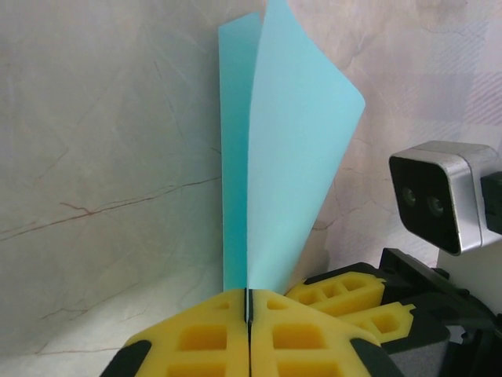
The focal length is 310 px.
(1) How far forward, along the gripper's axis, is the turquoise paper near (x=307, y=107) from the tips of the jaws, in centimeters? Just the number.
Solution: 6.3
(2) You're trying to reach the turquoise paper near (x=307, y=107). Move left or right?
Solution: right
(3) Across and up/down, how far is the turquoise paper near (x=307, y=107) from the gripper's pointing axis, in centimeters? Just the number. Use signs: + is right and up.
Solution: (2.5, 4.6)
